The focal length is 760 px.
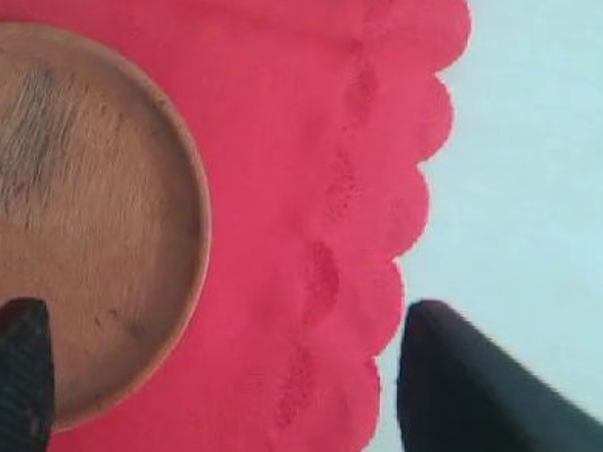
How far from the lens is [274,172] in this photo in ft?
0.938

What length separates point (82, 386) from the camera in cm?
26.9

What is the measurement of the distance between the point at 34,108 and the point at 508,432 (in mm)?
231

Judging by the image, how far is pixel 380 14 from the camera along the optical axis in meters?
0.290

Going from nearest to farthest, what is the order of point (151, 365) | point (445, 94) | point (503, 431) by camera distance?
point (503, 431)
point (151, 365)
point (445, 94)

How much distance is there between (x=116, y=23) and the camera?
0.282 meters

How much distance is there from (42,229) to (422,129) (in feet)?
0.485

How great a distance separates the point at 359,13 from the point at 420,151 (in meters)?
0.058

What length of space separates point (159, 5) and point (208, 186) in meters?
0.074

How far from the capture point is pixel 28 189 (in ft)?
0.894

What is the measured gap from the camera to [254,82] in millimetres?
286

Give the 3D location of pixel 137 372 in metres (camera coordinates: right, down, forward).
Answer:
(-0.058, 0.052, 0.270)

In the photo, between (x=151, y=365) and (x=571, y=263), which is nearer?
(x=151, y=365)

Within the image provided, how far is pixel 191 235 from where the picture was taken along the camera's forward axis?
278 millimetres

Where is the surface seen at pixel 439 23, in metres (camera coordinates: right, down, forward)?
(0.053, -0.078, 0.295)

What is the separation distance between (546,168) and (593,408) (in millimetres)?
89

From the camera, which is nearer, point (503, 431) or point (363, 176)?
point (503, 431)

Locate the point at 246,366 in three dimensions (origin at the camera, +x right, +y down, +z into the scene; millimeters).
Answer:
(-20, 51, 284)

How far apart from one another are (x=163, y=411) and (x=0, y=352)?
0.194 meters

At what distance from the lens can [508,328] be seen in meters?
0.298

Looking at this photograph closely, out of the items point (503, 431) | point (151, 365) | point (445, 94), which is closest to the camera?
point (503, 431)

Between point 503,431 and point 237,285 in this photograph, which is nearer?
point 503,431

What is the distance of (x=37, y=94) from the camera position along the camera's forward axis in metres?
0.273
